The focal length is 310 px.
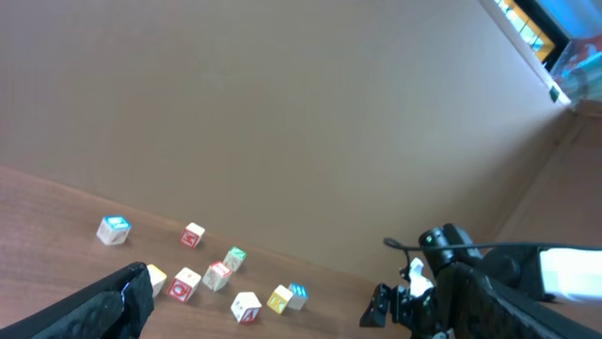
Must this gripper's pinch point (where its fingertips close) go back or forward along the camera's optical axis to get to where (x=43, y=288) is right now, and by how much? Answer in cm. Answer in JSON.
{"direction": "forward", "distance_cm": 24.2}

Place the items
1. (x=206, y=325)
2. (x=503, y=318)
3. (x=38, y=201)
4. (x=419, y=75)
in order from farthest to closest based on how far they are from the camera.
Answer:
(x=419, y=75), (x=38, y=201), (x=206, y=325), (x=503, y=318)

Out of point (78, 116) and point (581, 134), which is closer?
point (78, 116)

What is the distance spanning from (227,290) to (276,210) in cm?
22.8

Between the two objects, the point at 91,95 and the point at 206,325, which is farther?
the point at 91,95

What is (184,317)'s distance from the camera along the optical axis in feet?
1.32

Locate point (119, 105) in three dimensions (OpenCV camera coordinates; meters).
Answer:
(-0.317, -0.112, 0.527)

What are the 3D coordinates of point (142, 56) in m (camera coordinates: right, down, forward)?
(-0.272, -0.193, 0.515)

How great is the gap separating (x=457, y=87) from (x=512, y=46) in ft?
0.61

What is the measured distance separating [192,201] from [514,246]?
547 mm

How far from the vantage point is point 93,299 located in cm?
7.0

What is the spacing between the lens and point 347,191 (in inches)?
29.16

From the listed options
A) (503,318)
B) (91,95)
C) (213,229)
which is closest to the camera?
(503,318)

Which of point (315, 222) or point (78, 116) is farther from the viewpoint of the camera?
point (315, 222)

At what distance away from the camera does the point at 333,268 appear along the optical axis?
803mm

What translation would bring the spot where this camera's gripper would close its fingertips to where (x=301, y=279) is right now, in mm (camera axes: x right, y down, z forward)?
(-1, 207, 580)

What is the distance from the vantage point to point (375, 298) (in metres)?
0.49

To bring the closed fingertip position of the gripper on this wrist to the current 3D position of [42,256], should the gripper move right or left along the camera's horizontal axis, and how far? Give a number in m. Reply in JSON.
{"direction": "left", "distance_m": 0.322}

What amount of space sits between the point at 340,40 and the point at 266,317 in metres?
0.53

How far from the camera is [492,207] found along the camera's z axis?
0.94 m

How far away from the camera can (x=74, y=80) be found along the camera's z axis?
0.49 m

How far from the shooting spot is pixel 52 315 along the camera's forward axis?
2.43 inches

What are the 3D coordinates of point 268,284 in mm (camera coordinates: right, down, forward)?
(-65, 219, 584)

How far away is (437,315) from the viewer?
43.2 cm

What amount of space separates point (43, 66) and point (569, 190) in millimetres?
1256

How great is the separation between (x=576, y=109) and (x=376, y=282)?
31.91 inches

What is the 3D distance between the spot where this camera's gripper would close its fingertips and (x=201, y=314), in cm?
39.5
